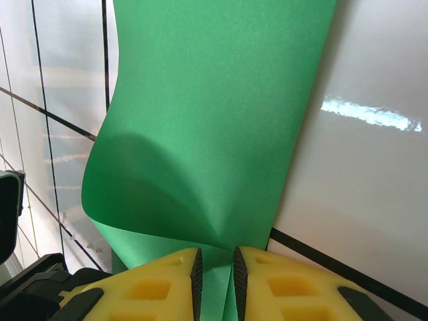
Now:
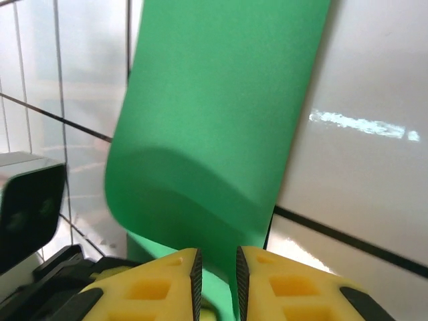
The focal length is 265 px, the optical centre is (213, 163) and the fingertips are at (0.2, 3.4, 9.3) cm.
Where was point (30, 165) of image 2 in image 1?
out of view
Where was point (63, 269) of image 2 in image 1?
[33, 284]
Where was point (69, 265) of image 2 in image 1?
[41, 278]
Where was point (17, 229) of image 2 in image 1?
out of view
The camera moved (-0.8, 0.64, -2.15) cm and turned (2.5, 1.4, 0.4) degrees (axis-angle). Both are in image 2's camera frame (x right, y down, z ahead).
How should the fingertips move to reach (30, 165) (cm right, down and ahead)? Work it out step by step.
In image 1: out of view, so can't triangulate
Depth ~ 11.5 cm
Right of the camera ~ -8.1 cm
Down from the camera ~ 0.1 cm
Offset = (right, down, depth) - fingertips = (-8.1, 0.1, 11.5) - (0.2, 3.4, 9.3) = (-8.3, -3.3, 2.2) cm
Between the fingers? no
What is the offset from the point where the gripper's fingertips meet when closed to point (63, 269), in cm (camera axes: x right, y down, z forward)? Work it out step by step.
In image 1: (33, 284)
Lens distortion: small
Corrected for the turn = (33, 284) rotated by (-2.5, -1.4, -0.4) degrees = (20, 302)
Shift in x = 20 - 63 = -43 px
Pixels from centre = 20 - 213 = -193 px
Depth = (focal length * move right - pixels from centre * move ahead) / shift = (265 * (-0.8) - (-193) * (-2.15)) / (-43) = (-212 - 414.95) / (-43) = -626.95 / (-43) = 14.6 cm
Right of the camera = (x - centre x) * depth / focal length = (63 - 213) * 14.6 / 265 = -8.3 cm
Down from the camera = (y - centre y) * depth / focal length = (269 - 163) * 14.6 / 265 = 5.8 cm
Offset = (right, down, depth) - fingertips = (-8.3, 5.8, 14.6) - (0.2, 3.4, 9.3) = (-8.5, 2.4, 5.3) cm
Between the fingers? no
